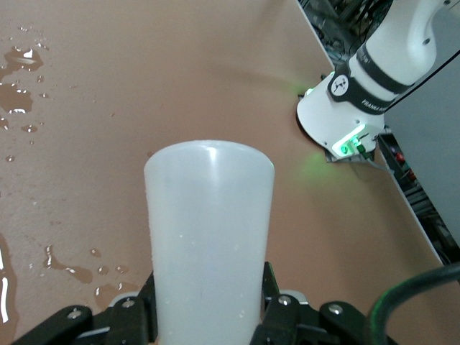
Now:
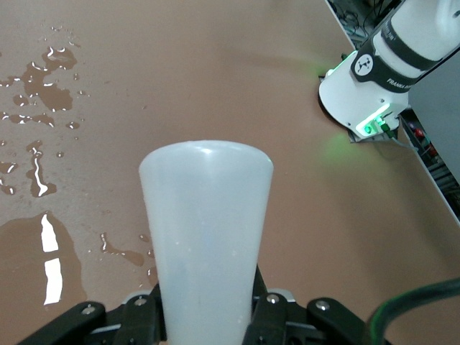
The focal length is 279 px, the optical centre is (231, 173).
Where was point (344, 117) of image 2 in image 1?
[321, 136]
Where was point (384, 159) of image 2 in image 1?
[360, 180]
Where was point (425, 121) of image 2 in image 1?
[405, 146]
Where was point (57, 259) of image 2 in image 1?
out of view
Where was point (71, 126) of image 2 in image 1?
[29, 130]
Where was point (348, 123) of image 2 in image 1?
[325, 143]
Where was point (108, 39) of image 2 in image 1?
[80, 44]
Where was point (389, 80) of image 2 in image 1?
[363, 102]
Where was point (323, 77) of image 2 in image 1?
[302, 96]
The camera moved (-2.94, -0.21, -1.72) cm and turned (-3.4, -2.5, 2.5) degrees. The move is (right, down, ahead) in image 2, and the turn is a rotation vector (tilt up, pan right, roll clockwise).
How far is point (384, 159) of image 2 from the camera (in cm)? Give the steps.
Same point in image 1: (360, 180)
Lens distortion: small
Without the rotation = (360, 180) rotated by (3.4, 2.5, -2.5) degrees = (375, 157)
Disparity in x = 375 - 384 = -9 px, too small to triangulate
Estimated depth ≈ 60.9 cm
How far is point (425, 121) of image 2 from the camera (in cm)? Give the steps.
Same point in image 1: (405, 146)
Lens distortion: small
Without the rotation = (405, 146) rotated by (3.4, 2.5, -2.5) degrees = (422, 120)
Disparity in x = 422 - 425 = -3 px, too small to triangulate
Estimated depth ≈ 120.2 cm
